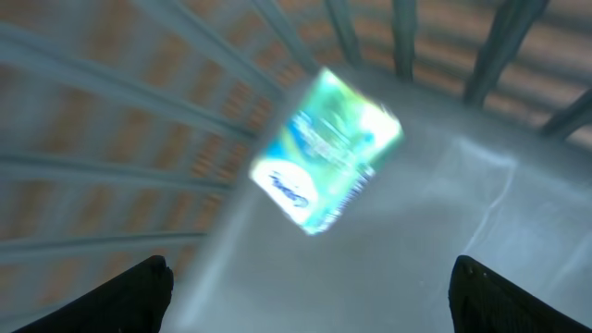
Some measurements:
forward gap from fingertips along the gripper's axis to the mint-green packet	3 inches.
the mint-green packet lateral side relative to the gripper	Right.
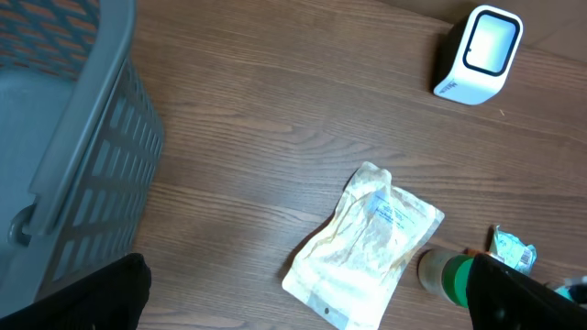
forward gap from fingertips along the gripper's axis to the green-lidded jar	9 inches.
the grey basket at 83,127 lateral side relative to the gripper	Left.
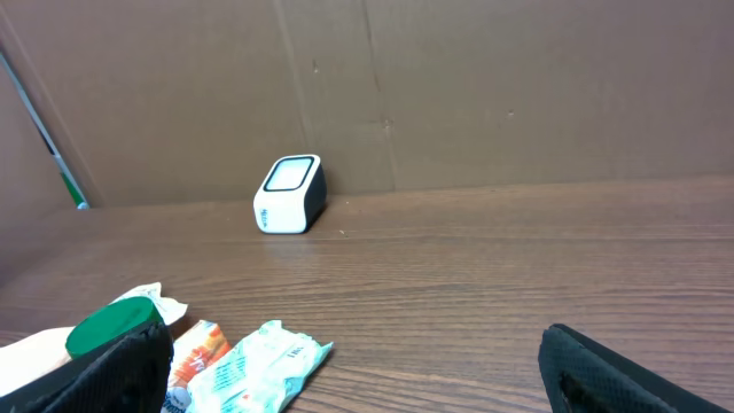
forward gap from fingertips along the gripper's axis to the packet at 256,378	6 inches.
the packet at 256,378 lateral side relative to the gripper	Left.
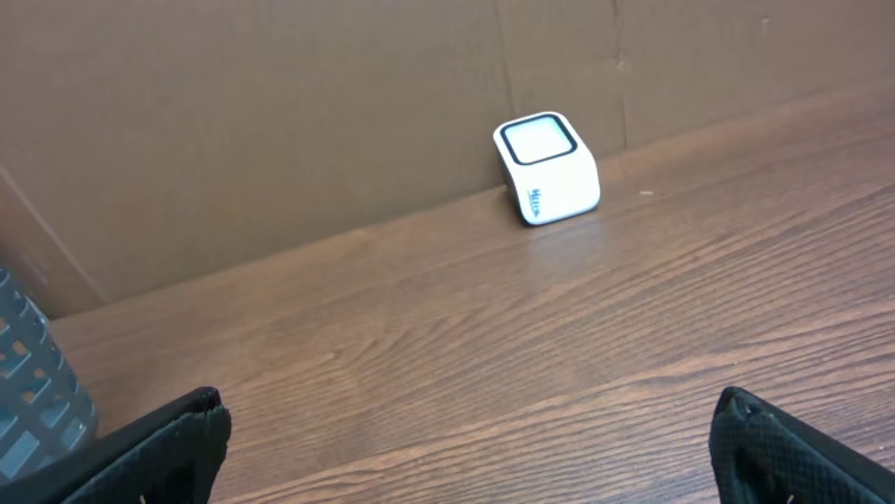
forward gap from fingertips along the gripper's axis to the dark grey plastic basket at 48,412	6 inches.
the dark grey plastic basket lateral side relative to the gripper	Left.
